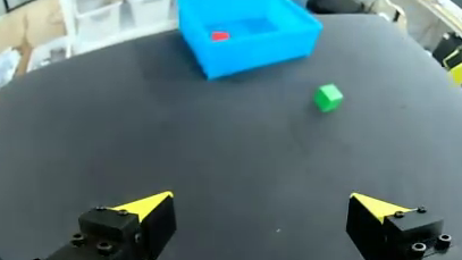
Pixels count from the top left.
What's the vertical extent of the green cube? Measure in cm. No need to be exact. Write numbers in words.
Three centimetres.

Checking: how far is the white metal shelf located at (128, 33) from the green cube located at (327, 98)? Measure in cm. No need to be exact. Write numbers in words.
One hundred forty-one centimetres.

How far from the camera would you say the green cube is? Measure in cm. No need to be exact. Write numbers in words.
Thirty-six centimetres.

